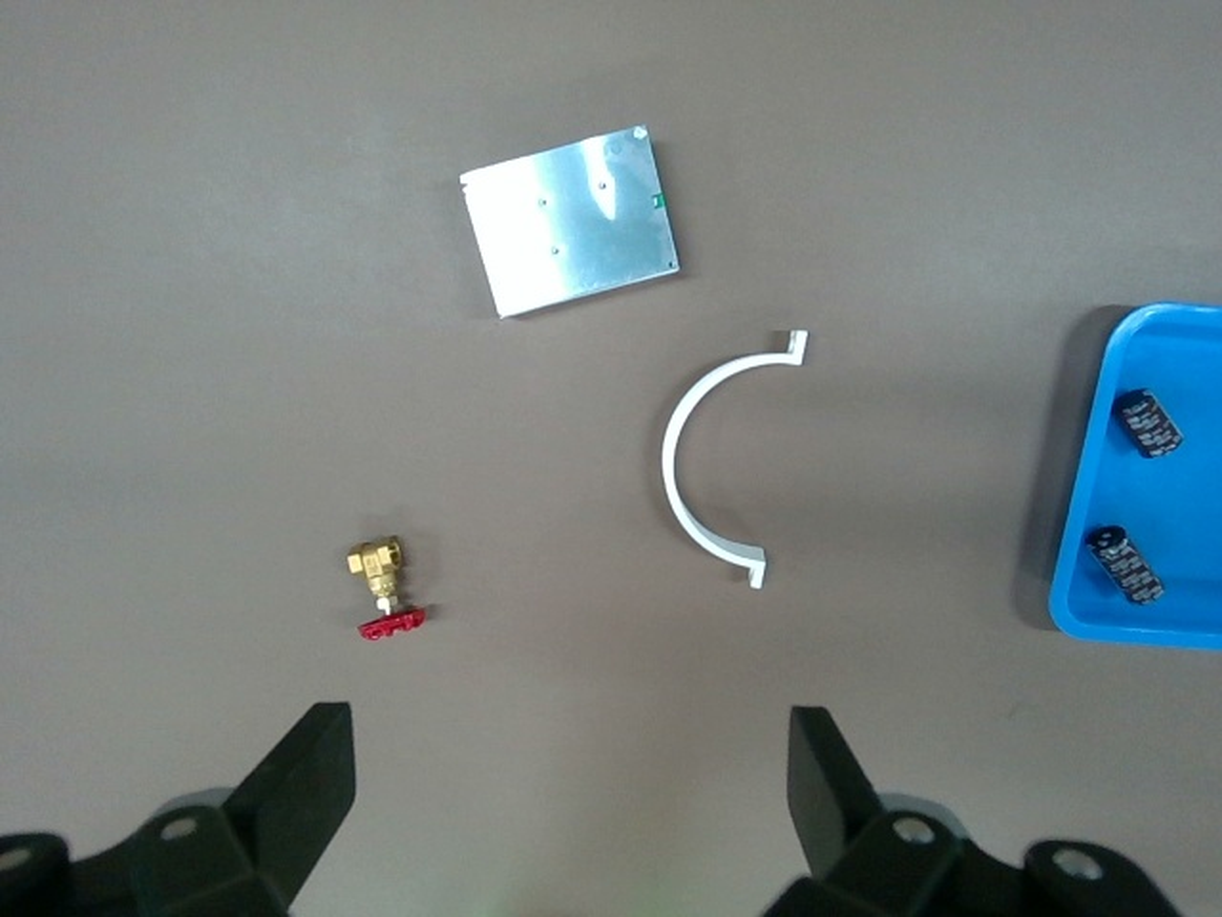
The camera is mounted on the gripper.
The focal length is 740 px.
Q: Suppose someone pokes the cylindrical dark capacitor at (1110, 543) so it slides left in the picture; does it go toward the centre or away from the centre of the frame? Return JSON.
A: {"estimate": "toward the centre"}
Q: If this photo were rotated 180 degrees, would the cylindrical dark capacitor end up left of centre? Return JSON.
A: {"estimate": "yes"}
